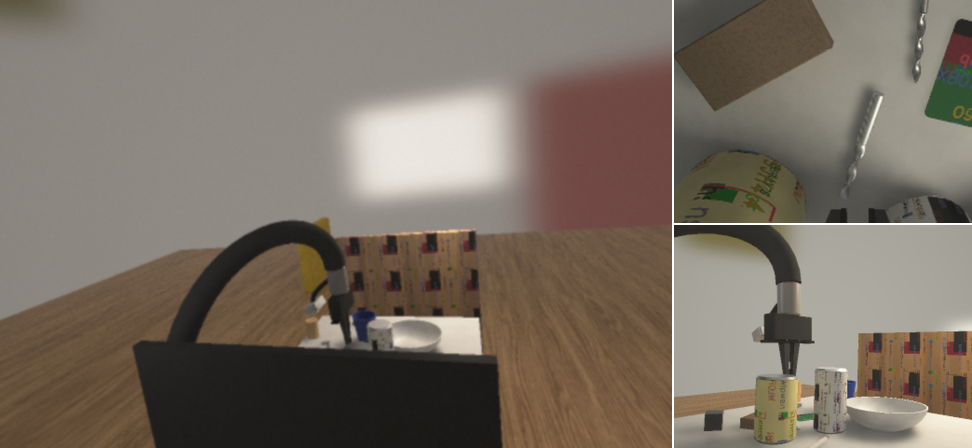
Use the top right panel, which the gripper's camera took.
Now determine: the box near (755, 46) or point (920, 140), which is farther from the camera?
A. the box near (755, 46)
B. point (920, 140)
Answer: B
Report the depth value at point (684, 28).
A. 18 centimeters
B. 28 centimeters
Answer: A
From where this photo was taken, how far away is point (841, 97)?
A. 9 centimeters
B. 18 centimeters
C. 5 centimeters
D. 36 centimeters
Answer: B
Depth reading at point (805, 178)?
A. 162 centimeters
B. 41 centimeters
C. 81 centimeters
D. 20 centimeters
Answer: D
Tell me how far it is between the box near (755, 46) and point (684, 28).
A. 1 centimeter
B. 4 centimeters
C. 3 centimeters
D. 2 centimeters
Answer: B
what is distance of point (910, 194) to the camera
A. 20 centimeters
B. 11 centimeters
Answer: A
